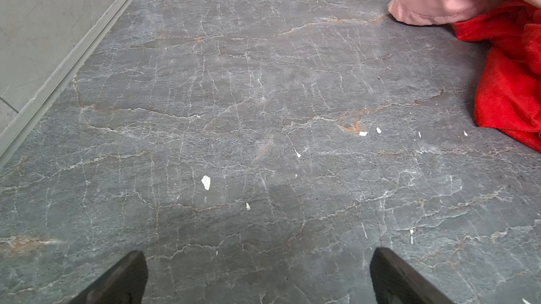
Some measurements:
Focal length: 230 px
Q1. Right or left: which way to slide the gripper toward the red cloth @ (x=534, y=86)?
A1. right

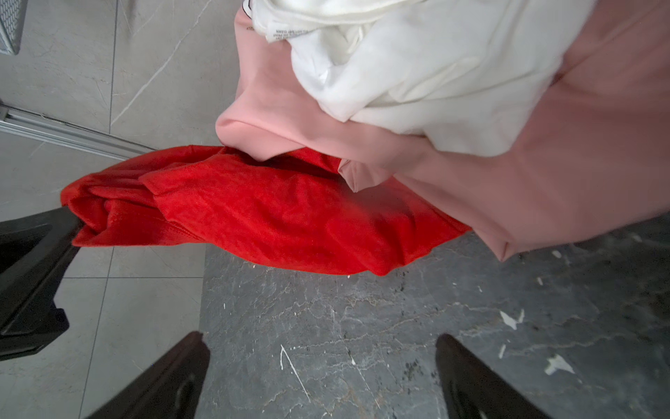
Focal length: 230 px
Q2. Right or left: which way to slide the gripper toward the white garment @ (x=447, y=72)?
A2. right

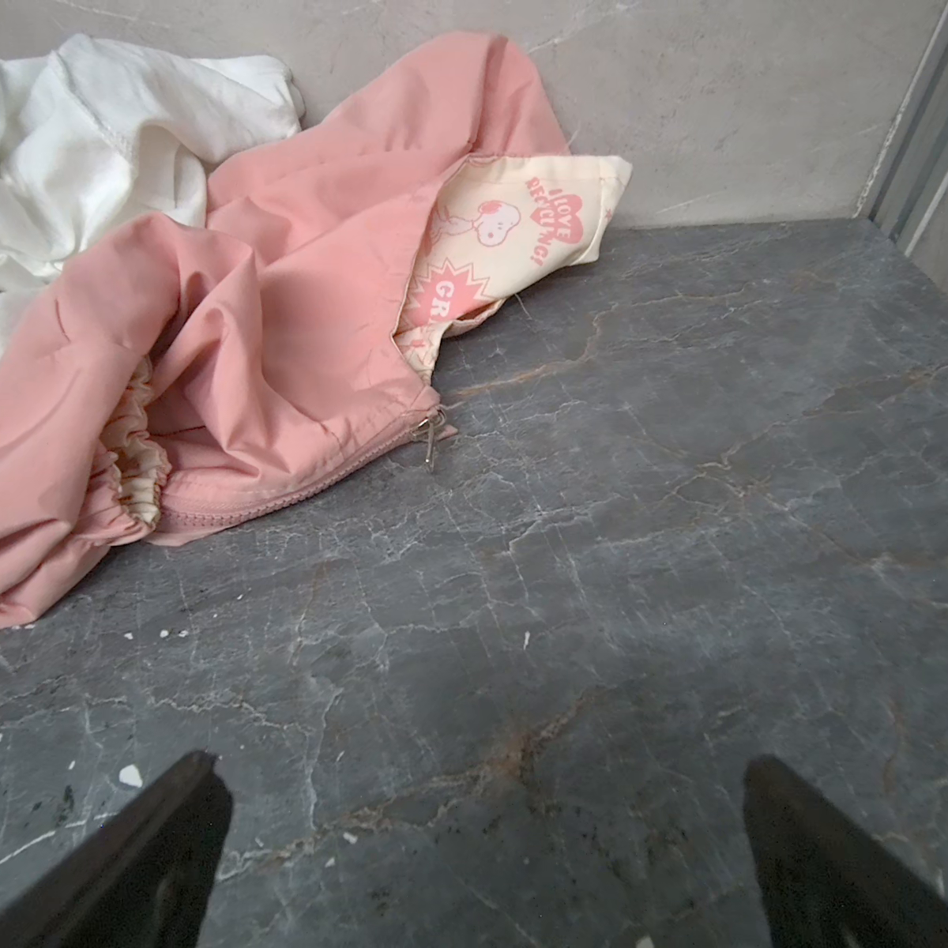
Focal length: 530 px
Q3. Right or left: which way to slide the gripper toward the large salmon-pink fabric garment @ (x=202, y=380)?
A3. left

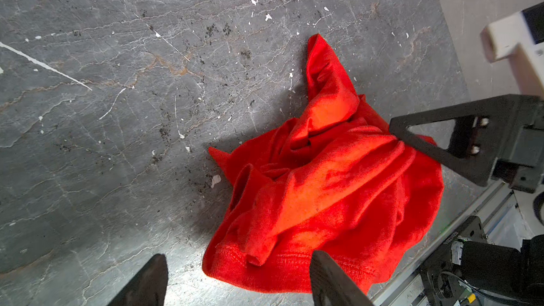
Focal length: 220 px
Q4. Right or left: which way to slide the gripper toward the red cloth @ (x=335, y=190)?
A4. right

